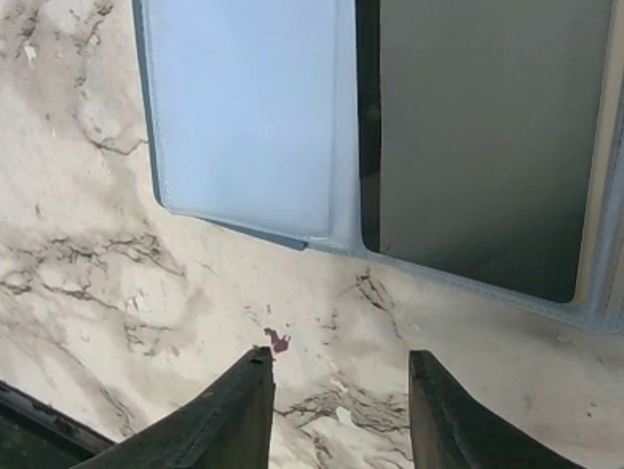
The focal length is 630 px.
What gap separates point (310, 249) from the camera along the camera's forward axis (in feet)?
0.617

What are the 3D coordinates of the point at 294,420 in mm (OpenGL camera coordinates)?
(-6, -66, -220)

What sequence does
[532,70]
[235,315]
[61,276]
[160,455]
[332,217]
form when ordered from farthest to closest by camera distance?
[61,276]
[235,315]
[332,217]
[532,70]
[160,455]

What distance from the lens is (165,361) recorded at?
251 mm

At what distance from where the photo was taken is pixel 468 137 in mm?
126

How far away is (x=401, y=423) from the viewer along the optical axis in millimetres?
192

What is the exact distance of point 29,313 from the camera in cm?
29.9

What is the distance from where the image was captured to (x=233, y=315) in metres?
0.218

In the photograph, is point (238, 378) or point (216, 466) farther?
point (238, 378)

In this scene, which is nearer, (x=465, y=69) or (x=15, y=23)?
(x=465, y=69)

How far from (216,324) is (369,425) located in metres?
0.066

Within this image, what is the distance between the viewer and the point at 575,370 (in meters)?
0.152

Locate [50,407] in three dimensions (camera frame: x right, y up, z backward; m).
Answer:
(-0.133, -0.089, -0.323)

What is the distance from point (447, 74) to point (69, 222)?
17.9 cm

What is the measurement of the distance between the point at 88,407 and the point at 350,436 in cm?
15.2

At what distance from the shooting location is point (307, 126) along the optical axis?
15.4 centimetres

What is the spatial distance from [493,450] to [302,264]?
115 millimetres

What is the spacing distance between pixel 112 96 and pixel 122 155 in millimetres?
20

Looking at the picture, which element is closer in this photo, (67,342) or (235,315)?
(235,315)

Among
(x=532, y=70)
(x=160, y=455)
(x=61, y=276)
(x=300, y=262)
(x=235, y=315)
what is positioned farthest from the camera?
(x=61, y=276)

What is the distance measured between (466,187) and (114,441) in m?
0.237

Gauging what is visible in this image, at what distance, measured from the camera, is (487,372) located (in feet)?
0.547

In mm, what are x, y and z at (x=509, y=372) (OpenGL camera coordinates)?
(53, -37, -163)
